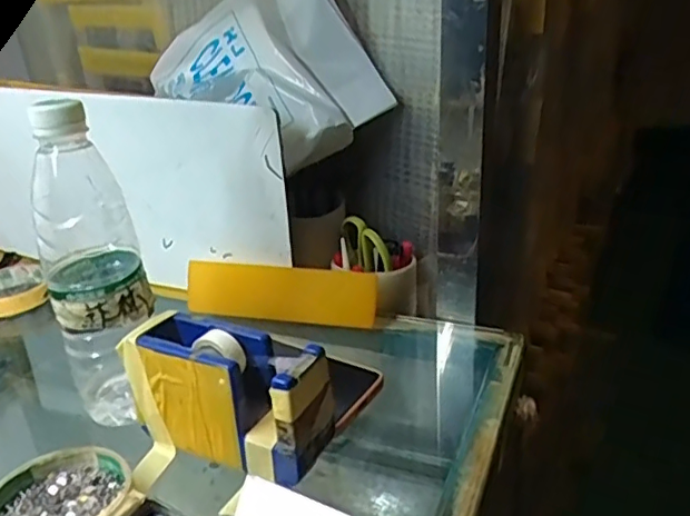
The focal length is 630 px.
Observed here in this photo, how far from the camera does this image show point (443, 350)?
0.577m

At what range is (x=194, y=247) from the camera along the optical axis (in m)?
0.638

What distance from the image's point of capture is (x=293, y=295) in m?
0.589

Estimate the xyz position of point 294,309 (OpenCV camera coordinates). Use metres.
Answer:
(-0.048, 0.049, 0.590)

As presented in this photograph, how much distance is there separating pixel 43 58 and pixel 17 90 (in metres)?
0.252

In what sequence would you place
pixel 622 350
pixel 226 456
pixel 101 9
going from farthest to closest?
pixel 622 350 > pixel 101 9 > pixel 226 456

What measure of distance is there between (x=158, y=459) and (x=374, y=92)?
372mm

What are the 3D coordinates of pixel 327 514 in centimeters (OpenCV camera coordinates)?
(-0.9, 13.7, 33.4)

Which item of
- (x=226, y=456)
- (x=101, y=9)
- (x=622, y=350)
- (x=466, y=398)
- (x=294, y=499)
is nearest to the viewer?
(x=294, y=499)

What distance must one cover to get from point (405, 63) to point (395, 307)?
230 millimetres

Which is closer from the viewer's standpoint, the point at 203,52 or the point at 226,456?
the point at 226,456

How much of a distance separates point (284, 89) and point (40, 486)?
0.380m

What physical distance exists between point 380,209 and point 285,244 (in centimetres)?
13.5

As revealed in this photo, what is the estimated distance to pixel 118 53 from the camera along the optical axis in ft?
2.537

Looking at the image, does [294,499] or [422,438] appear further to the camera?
[422,438]

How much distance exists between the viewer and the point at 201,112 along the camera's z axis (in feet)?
1.807

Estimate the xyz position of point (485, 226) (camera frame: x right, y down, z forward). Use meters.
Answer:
(0.127, -0.029, 0.566)

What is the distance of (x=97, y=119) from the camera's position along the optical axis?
1.959ft

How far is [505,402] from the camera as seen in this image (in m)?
0.464

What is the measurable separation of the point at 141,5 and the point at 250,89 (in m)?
0.251

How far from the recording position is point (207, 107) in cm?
54.7

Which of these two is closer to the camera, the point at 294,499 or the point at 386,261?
the point at 294,499

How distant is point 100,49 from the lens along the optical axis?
2.569 ft
